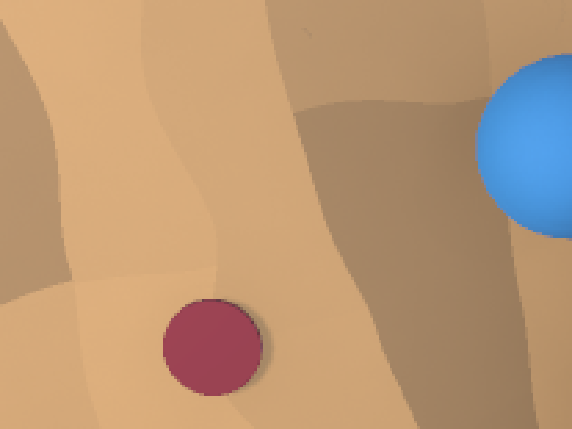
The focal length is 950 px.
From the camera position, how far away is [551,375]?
206mm

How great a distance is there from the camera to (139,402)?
0.214 m

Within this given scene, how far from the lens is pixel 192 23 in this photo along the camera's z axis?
19.6 centimetres

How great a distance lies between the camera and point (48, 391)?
0.704ft

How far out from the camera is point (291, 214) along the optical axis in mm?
203

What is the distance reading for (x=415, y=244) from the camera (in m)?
0.202

